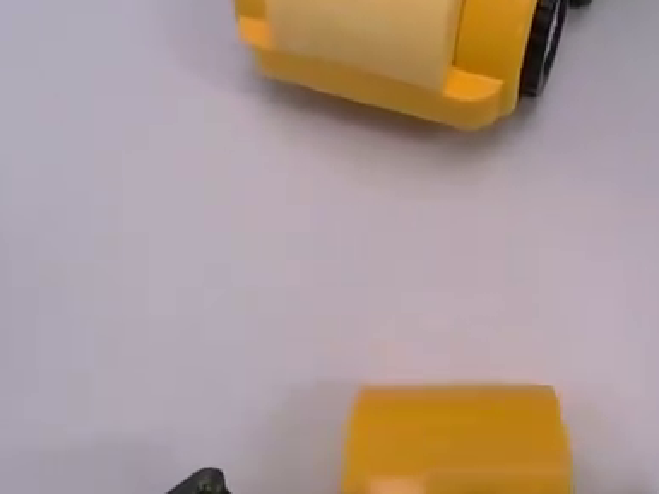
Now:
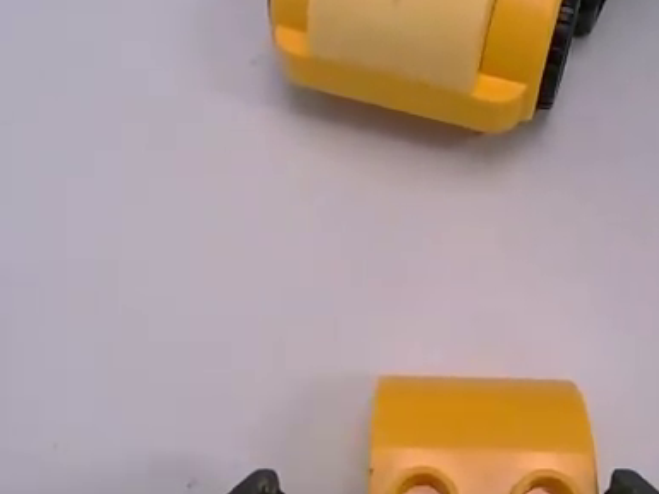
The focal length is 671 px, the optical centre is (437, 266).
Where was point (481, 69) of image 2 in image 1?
[455, 62]
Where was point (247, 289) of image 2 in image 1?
[222, 298]
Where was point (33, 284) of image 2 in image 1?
[13, 295]
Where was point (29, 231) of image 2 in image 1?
[8, 239]
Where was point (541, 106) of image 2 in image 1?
[526, 96]
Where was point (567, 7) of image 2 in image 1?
out of view
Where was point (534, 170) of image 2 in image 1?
[521, 160]
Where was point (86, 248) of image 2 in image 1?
[63, 256]
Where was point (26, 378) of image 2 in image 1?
[10, 392]
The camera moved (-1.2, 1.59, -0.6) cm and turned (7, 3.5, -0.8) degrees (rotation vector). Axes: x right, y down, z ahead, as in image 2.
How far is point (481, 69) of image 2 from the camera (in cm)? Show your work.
Match in image 1: (455, 62)
Lens distortion: small
Corrected for the turn = (455, 62) rotated by (-7, -3.5, 0.8) degrees = (416, 149)
Shift in y = 149 − 69 = 80 px
Pixels from centre = 149 − 266 = -117 px
Depth = (focal length × move down − pixels from centre × move ahead) / shift = (671 × 1.59 − (-117) × (-0.6)) / 80 = (1066.89 − 70.2) / 80 = 996.69 / 80 = 12.5 cm
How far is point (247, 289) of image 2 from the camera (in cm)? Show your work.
Match in image 1: (222, 298)
Lens distortion: small
Corrected for the turn = (222, 298) rotated by (-7, -3.5, 0.8) degrees = (172, 379)
Shift in y = 379 − 289 = 90 px
Pixels from centre = 379 − 266 = 113 px
Depth = (focal length × move down − pixels from centre × move ahead) / shift = (671 × 1.59 − 113 × (-0.6)) / 90 = (1066.89 − (-67.8)) / 90 = 1134.69 / 90 = 12.6 cm
